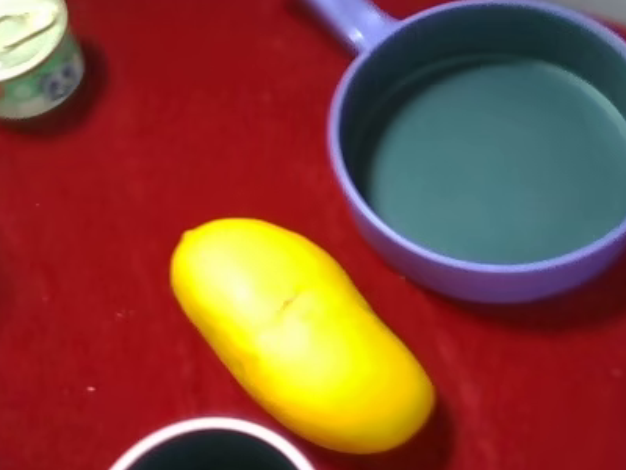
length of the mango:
116 mm.
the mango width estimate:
57 mm.
